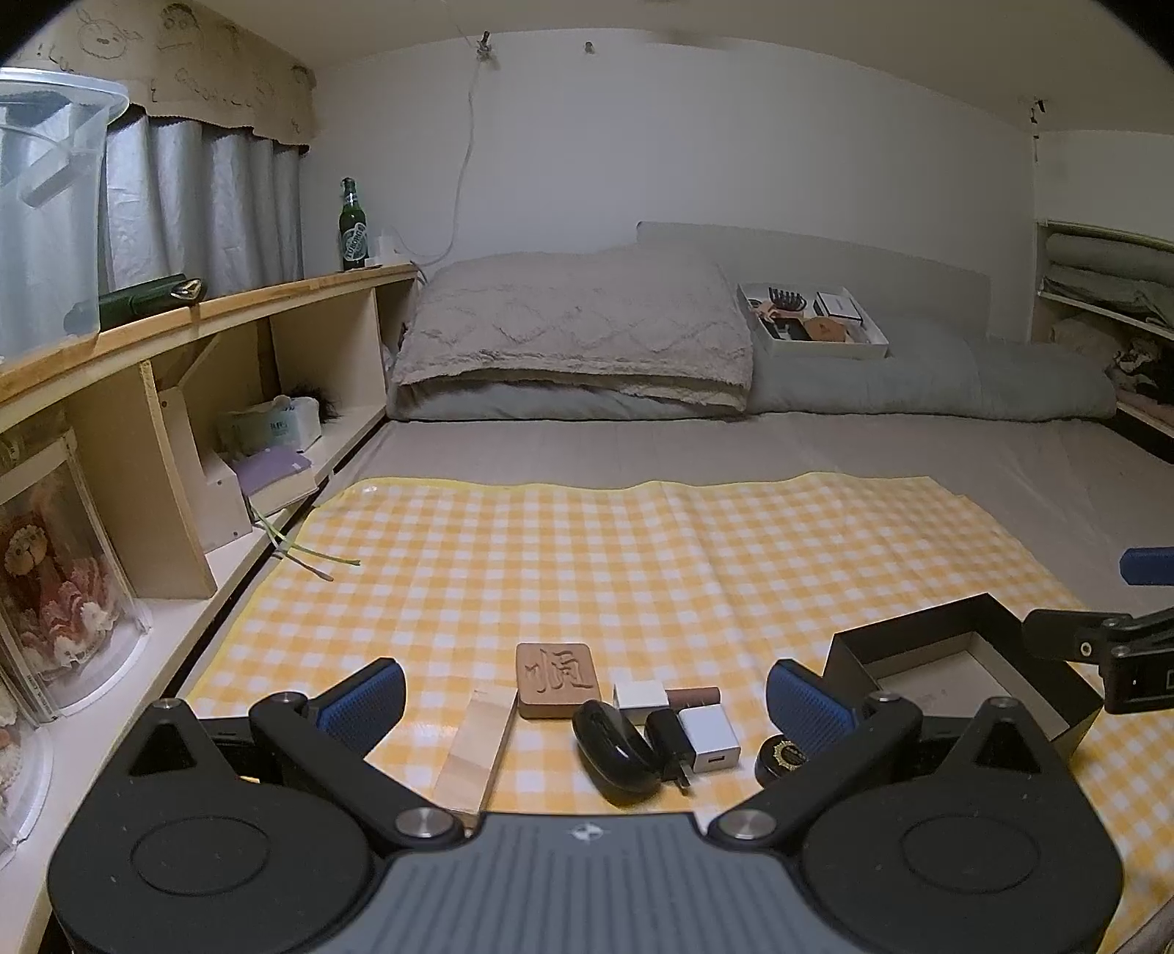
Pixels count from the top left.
<question>Judging by the image, which way, down or up, should the green bottle go to reach the brown tube?
(A) down (B) up</question>
<answer>A</answer>
<question>From the green bottle at (352, 223), in which camera directions and by how much does the carved wooden block at (556, 674) lie? Left/right, up/down, forward/back please.
(A) 57.4 cm to the left, 91.9 cm up and 70.4 cm back (B) 57.4 cm to the right, 91.9 cm down and 70.4 cm back (C) 57.4 cm to the left, 91.9 cm down and 70.4 cm back (D) 57.4 cm to the right, 91.9 cm up and 70.4 cm back</question>
<answer>B</answer>
<question>From this view, does the carved wooden block at (556, 674) appear wider than 3 cm?
(A) No (B) Yes</question>
<answer>B</answer>
<question>Is the brown tube positioned on the right or on the left of the green bottle, as seen in the image?
(A) left (B) right</question>
<answer>B</answer>
<question>Is the brown tube supposed to come closer to the camera or go farther from the camera to get to the green bottle?
(A) closer (B) farther</question>
<answer>B</answer>
